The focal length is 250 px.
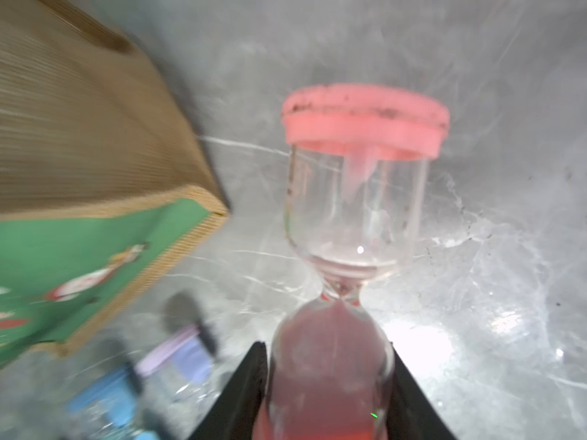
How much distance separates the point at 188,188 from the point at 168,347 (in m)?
0.109

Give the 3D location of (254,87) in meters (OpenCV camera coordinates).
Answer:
(-0.028, -0.092, 0.185)

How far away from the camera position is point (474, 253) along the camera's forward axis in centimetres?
14.6

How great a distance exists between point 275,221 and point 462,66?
0.496ft

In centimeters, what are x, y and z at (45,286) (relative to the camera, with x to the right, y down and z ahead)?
(-14.3, 3.6, 15.3)

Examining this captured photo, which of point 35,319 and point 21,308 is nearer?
point 21,308

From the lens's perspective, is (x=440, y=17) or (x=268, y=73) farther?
(x=268, y=73)

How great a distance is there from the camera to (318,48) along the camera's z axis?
0.548ft

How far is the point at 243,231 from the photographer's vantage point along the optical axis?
0.652 ft

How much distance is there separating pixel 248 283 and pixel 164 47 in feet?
0.635

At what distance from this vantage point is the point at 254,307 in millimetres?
202

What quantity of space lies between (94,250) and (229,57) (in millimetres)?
154

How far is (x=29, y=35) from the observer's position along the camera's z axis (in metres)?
0.124

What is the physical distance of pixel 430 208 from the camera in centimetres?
15.2

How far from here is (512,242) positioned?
5.45 inches

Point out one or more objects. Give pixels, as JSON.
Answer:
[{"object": "hourglass", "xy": [354, 213]}]

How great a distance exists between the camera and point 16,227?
109mm

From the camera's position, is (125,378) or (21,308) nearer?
(21,308)
